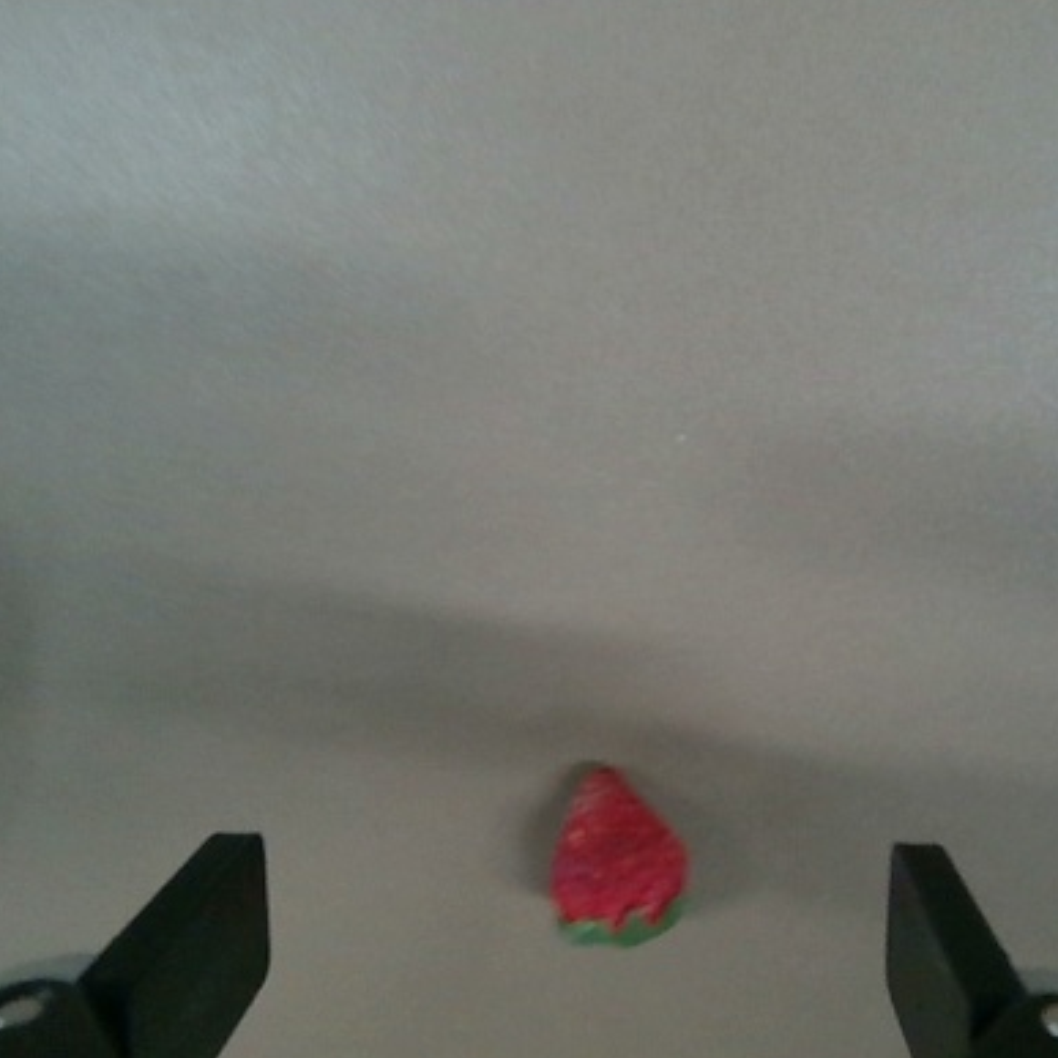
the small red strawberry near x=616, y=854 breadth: 31 mm
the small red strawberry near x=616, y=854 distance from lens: 228 mm
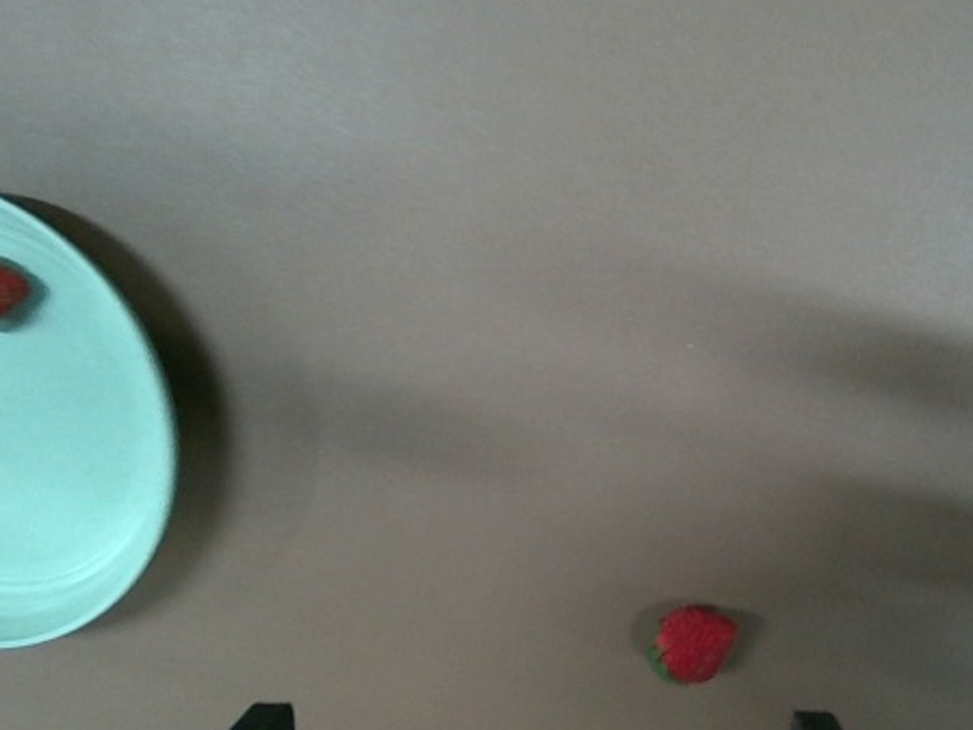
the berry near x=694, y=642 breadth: 29 mm
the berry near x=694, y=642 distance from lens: 341 mm
